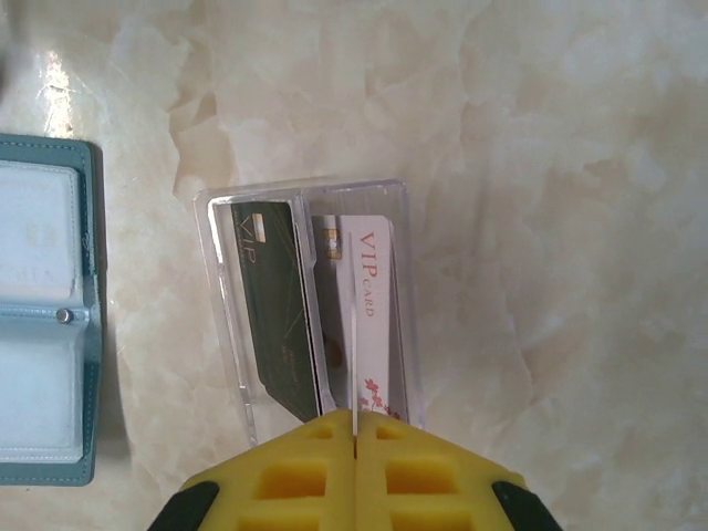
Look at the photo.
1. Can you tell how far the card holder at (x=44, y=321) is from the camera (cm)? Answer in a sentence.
From where the picture was taken, the card holder at (x=44, y=321) is about 19.5 cm away.
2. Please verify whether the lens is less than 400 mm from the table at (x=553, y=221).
Yes
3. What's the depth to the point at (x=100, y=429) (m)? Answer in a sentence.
Along the camera's viewing axis, the point at (x=100, y=429) is 0.215 m out.
